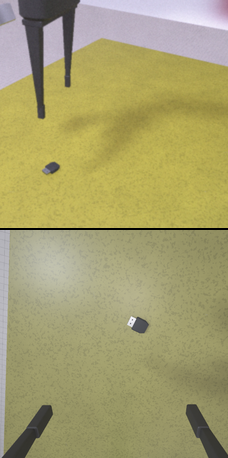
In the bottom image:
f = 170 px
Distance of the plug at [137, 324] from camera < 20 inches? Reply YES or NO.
YES
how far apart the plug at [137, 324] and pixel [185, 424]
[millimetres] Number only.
209
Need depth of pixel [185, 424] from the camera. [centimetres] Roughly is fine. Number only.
30
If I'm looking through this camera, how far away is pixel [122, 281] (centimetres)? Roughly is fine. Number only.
24
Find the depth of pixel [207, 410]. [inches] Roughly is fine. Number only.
11
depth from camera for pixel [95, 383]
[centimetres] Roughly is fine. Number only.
29
